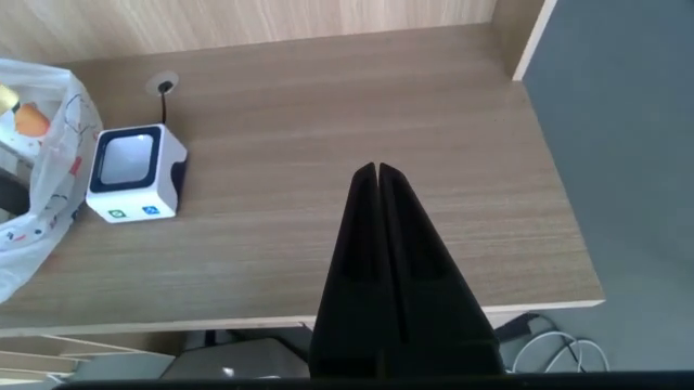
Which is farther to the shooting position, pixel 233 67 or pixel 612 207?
pixel 612 207

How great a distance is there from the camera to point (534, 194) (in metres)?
0.446

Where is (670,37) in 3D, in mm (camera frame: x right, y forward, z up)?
(1503, 1600, 721)

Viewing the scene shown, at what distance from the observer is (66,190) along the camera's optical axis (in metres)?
0.460

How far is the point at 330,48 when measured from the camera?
23.13 inches

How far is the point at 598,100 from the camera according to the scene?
4.698ft

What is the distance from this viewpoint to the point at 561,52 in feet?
4.970

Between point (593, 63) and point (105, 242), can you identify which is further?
point (593, 63)

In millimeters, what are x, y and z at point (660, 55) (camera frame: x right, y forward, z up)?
(1408, 1543, 614)

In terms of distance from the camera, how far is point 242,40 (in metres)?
0.625

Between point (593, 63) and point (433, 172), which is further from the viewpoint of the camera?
point (593, 63)

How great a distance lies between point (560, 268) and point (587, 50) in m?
1.599

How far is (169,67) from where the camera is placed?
1.934 feet

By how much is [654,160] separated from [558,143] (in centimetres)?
33.7

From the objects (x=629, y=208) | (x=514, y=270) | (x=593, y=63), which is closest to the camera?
(x=514, y=270)

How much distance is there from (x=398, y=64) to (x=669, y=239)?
1195 mm

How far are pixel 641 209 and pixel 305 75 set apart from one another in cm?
128.3

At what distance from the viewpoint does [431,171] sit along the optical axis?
464mm

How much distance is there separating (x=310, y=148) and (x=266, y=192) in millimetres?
87

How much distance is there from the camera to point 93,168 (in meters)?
0.435

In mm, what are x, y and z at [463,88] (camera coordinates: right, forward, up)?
(179, 528, 159)

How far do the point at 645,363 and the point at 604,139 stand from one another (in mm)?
799

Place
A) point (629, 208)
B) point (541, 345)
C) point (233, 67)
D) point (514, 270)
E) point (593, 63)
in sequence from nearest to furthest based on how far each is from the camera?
point (514, 270) → point (233, 67) → point (541, 345) → point (629, 208) → point (593, 63)
